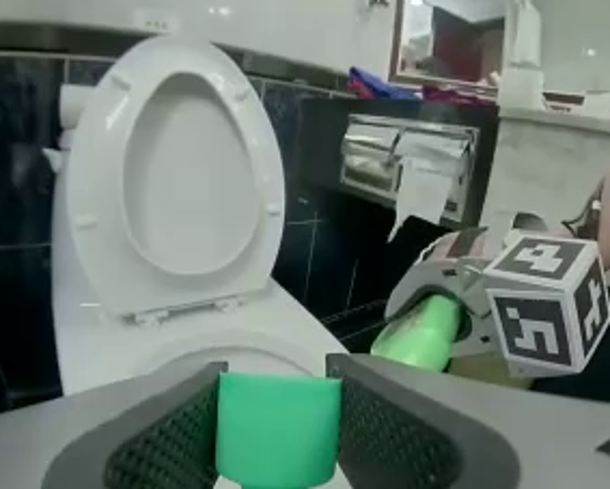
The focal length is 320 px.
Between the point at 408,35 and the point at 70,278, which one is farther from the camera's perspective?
the point at 408,35

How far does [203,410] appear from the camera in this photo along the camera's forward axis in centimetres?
9.4

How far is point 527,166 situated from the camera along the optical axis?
452 mm

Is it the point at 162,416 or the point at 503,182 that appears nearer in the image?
the point at 162,416

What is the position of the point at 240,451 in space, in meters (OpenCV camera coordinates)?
(-0.019, 0.066, 0.095)

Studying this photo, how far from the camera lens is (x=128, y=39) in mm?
538

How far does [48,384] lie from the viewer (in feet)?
2.314

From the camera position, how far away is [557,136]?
1.328 feet

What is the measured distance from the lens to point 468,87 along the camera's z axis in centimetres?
97.3

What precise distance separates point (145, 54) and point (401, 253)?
1.118 metres

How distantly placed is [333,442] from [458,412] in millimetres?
46

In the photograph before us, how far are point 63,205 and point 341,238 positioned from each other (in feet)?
2.827

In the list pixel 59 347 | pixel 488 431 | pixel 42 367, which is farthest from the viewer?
pixel 42 367

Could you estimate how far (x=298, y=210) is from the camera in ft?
3.226

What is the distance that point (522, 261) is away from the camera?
21.8cm

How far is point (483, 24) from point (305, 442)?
4.877ft

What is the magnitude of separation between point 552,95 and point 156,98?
1096mm

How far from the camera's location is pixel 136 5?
0.516 m

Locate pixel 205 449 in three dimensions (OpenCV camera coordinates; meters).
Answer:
(-0.031, 0.068, 0.097)

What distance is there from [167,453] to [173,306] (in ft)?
1.494

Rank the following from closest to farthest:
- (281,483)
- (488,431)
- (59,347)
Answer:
(488,431)
(281,483)
(59,347)

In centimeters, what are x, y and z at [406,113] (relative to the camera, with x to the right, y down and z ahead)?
(20.6, -25.7, 60.5)

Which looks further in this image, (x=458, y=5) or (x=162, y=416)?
(x=458, y=5)
